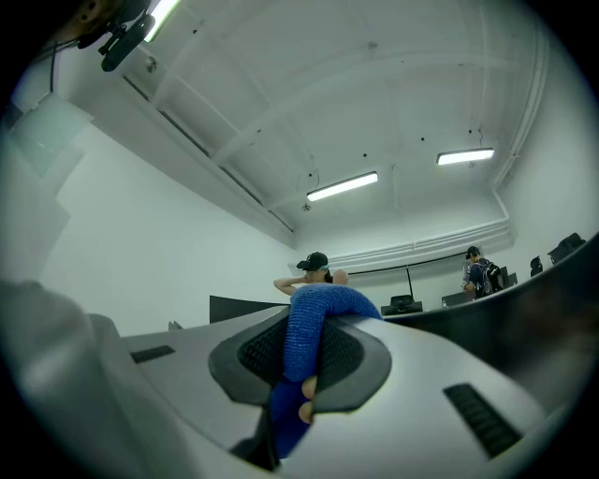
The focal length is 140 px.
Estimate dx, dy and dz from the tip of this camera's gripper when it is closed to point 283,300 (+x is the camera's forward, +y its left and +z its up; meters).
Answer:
(2.567, 0.392, -1.195)

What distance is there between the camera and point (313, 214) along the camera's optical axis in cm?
358.7

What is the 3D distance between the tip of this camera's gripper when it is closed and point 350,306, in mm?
43

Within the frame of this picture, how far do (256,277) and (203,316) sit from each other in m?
1.067

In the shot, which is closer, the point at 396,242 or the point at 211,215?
the point at 211,215

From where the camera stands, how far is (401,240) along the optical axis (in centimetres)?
251.0

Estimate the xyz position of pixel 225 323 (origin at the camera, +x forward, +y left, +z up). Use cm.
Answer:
(6.8, 4.4, -4.9)

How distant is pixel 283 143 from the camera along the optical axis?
6.801 ft

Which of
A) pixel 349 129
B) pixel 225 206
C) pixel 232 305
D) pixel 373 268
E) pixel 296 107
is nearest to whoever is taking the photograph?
pixel 232 305

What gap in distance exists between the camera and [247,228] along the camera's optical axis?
2.490m

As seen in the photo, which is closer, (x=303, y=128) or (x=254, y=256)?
(x=303, y=128)

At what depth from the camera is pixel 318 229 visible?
3.662 metres

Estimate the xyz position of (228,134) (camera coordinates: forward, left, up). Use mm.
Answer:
(1880, 1233, 1729)

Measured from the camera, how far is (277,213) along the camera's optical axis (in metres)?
3.544

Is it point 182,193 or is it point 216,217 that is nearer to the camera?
point 182,193

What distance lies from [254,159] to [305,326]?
288.1 cm

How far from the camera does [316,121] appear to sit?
1.757 metres

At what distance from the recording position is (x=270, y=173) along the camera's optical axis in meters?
2.639

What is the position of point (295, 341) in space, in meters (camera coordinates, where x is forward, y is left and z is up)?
(0.081, 0.005, -0.069)

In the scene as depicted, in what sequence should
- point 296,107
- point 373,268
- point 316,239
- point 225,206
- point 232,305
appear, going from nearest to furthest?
point 232,305 → point 296,107 → point 225,206 → point 373,268 → point 316,239

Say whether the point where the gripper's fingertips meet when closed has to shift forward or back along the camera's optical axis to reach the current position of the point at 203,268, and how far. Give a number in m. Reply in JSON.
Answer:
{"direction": "forward", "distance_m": 1.456}

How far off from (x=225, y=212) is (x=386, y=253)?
2994 mm

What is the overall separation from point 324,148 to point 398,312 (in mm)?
2752

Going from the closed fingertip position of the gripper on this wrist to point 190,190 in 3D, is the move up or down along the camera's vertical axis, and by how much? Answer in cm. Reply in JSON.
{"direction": "up", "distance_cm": 73.1}

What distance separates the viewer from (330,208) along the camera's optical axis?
10.836 feet

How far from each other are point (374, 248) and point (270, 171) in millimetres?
2618

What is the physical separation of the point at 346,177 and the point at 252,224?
1990 mm
